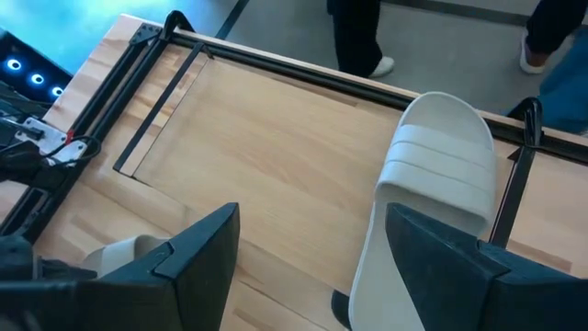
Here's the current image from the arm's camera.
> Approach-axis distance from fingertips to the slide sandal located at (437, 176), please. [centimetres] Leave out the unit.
14.4
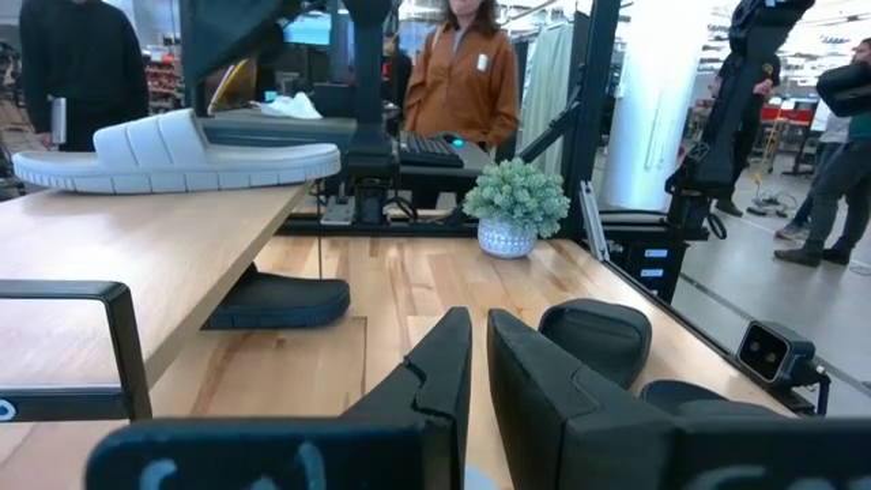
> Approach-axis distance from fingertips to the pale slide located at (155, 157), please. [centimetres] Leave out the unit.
29.6
